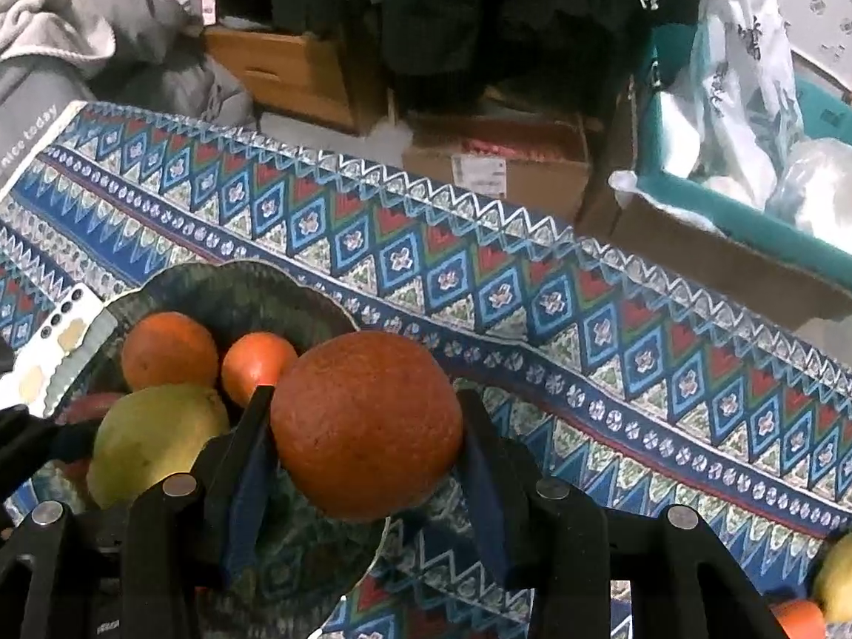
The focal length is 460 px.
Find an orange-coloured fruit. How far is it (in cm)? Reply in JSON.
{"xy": [366, 417], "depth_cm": 9.1}
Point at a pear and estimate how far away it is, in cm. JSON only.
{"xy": [152, 435], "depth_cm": 17.3}
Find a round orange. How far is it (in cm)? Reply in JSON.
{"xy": [259, 358], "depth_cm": 25.0}
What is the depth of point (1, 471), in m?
0.135
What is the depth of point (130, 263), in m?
0.350
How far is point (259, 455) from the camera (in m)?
0.091
